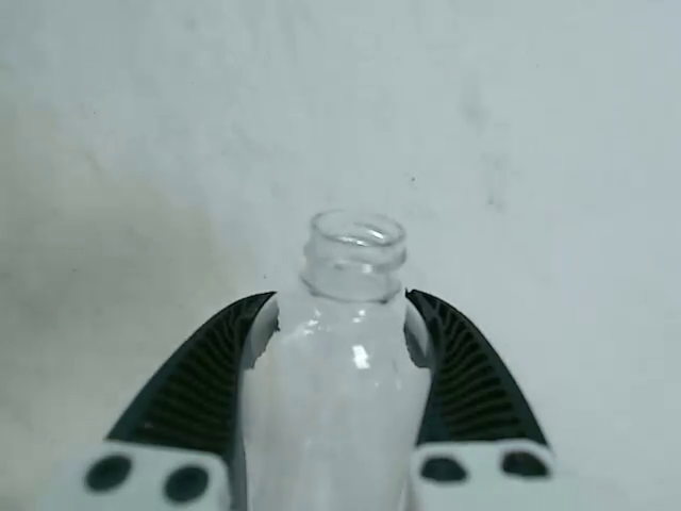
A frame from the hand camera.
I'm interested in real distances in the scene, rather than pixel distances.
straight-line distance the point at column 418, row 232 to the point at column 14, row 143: 174mm
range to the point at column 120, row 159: 202mm
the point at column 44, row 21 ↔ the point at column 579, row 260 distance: 254mm
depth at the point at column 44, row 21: 199mm
